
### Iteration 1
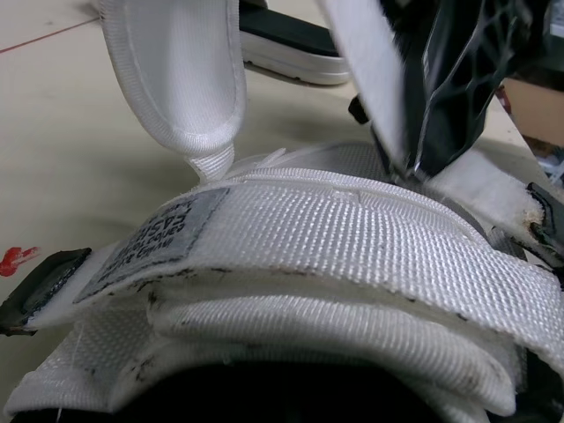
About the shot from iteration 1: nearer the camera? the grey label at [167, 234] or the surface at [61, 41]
the grey label at [167, 234]

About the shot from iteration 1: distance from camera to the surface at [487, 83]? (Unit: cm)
8cm


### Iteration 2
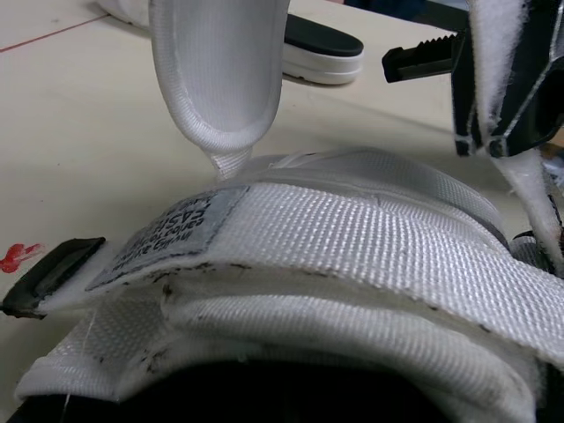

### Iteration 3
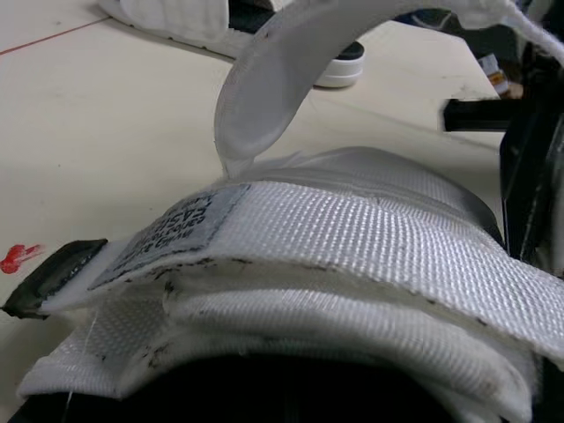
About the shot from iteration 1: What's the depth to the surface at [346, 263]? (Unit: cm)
5cm

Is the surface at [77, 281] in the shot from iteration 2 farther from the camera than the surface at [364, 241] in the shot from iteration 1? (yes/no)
yes

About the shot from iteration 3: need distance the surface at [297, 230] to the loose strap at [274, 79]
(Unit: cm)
5cm

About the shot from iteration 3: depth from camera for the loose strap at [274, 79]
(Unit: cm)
9cm

